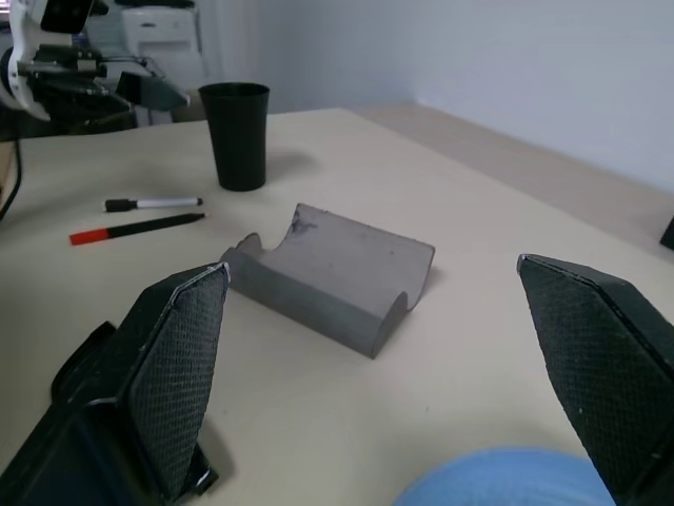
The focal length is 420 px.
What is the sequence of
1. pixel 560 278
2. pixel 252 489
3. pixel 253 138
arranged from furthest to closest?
pixel 253 138
pixel 252 489
pixel 560 278

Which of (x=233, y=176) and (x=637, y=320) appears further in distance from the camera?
(x=233, y=176)

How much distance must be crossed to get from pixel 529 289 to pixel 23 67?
1.327 ft

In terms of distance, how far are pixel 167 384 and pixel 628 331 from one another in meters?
0.074

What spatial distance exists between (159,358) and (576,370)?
0.244 feet

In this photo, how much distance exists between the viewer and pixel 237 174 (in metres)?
0.501

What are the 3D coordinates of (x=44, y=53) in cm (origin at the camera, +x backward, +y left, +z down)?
(-34.0, 24.0, -16.6)

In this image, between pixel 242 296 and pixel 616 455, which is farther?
pixel 242 296

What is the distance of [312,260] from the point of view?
1.256ft

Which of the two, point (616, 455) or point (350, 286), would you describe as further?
point (350, 286)

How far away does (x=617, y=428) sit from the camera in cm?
6.7

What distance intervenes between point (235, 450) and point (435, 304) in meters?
0.198

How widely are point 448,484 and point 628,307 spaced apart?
6.93 inches

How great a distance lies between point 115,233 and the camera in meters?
0.417

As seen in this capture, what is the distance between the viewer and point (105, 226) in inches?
17.27

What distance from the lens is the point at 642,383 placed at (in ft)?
0.202

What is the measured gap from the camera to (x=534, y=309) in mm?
94

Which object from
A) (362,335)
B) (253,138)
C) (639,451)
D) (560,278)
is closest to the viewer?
(639,451)

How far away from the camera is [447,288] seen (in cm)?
37.1

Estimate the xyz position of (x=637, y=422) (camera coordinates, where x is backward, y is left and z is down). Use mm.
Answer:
(-62, -47, 26)

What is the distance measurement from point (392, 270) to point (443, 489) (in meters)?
0.189

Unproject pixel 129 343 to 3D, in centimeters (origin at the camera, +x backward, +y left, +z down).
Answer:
(-6.3, 3.1, 1.4)

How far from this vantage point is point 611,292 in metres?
0.071
